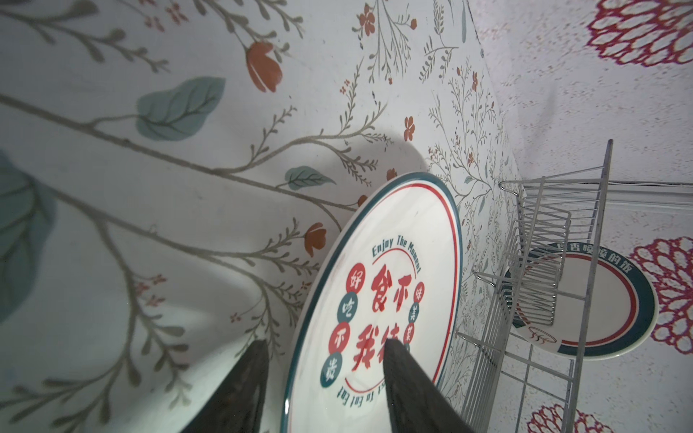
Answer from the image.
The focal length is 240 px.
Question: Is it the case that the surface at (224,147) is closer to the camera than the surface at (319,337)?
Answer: yes

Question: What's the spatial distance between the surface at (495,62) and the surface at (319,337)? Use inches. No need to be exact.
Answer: 16 in

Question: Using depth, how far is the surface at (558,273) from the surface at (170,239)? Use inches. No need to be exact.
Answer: 25 in

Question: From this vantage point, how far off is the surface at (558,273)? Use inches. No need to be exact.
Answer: 18 in

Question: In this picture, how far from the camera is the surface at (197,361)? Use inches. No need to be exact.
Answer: 4 in

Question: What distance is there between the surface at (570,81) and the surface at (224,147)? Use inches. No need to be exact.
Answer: 19 in

